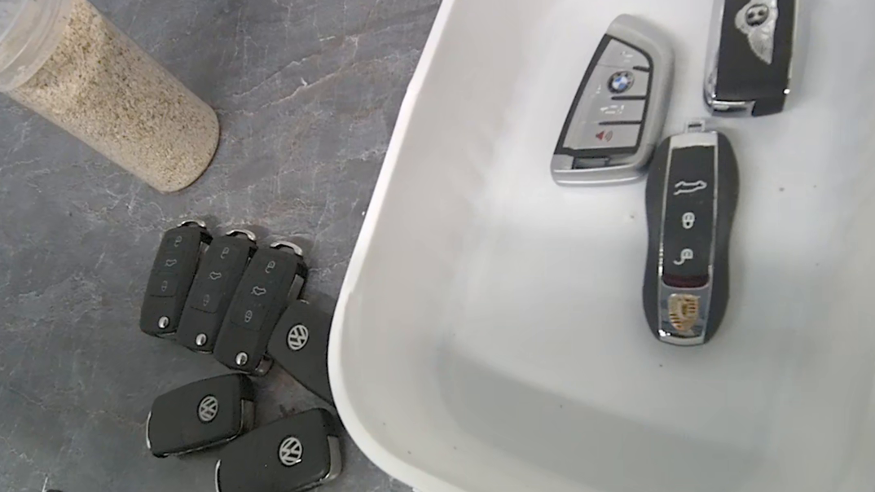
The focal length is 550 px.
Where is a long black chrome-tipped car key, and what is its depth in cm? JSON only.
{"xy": [693, 177], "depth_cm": 20.4}
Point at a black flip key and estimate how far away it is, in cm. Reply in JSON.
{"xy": [280, 459], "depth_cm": 25.2}
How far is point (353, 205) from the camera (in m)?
0.300
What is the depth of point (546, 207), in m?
0.247
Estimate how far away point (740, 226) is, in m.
0.210
